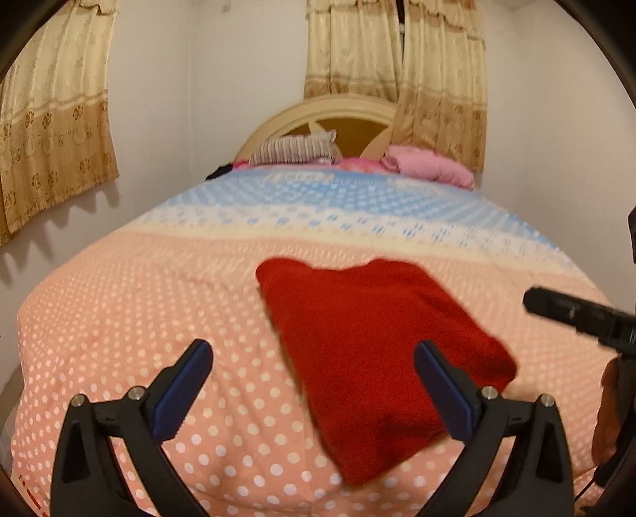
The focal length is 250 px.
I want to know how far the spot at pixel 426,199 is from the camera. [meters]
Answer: 0.84 m
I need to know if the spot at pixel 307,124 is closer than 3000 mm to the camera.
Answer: yes
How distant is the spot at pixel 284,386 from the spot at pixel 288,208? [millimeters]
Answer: 509 mm
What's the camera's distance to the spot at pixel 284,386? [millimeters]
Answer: 210 mm
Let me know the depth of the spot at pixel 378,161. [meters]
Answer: 1.68 m
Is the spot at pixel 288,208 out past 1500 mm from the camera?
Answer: no
